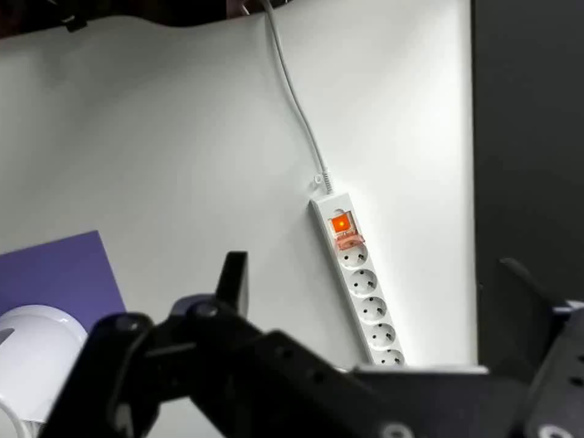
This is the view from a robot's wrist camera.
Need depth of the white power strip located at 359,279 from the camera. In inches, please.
About 24.4 in.
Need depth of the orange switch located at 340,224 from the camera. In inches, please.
About 22.9 in.
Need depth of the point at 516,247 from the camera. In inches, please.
About 25.8 in.
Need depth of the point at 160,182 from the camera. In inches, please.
About 22.4 in.
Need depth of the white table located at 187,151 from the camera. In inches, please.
About 22.3 in.
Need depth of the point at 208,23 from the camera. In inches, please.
About 21.2 in.
